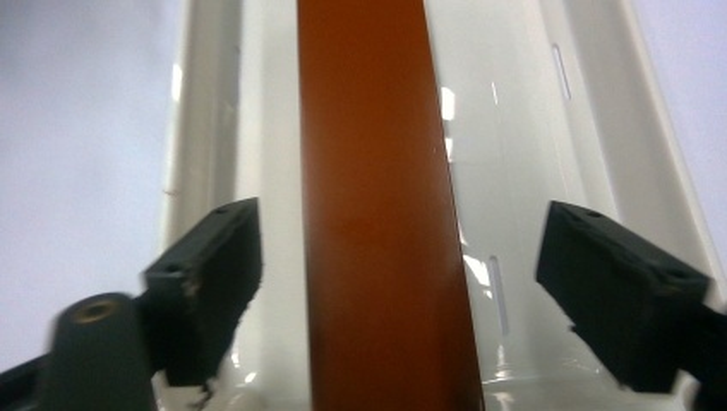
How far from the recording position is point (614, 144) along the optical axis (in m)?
0.180

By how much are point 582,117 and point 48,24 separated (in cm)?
28.2

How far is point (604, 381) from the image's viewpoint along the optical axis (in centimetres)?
15.5

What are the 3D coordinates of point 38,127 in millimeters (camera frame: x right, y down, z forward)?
(-156, -37, 178)

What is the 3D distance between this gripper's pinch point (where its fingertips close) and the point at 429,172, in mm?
23

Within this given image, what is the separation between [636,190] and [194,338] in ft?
0.618

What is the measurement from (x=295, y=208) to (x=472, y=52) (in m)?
0.129

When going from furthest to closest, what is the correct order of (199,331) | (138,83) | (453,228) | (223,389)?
(138,83) > (223,389) > (453,228) > (199,331)

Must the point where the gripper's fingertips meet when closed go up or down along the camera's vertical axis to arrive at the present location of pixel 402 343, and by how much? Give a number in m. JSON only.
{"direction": "down", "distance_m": 0.033}

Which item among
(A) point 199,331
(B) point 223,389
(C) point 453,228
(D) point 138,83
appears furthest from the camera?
(D) point 138,83

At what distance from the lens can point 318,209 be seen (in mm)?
117

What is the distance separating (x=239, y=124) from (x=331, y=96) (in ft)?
0.244

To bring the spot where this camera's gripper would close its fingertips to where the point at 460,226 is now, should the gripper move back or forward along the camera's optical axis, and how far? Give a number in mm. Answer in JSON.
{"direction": "forward", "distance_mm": 65}

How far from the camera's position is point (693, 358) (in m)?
0.064

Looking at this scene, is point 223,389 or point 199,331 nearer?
point 199,331

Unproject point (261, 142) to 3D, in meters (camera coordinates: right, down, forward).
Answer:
(-0.049, -0.030, 0.181)

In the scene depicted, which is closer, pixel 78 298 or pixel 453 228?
pixel 453 228

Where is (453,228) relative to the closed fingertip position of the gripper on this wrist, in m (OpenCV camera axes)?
(0.020, 0.001, 0.005)

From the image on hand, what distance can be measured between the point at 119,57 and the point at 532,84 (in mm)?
218

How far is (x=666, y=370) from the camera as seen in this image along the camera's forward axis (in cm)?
6.7

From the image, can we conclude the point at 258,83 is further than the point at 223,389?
Yes

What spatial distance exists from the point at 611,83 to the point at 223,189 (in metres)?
0.193

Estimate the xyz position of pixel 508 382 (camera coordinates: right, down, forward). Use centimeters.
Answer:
(6.1, 7.5, 15.5)

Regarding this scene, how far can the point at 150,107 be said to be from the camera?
0.184 m

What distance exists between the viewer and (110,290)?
0.161 m

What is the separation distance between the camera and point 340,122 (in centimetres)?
12.5

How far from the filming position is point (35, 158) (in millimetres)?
174
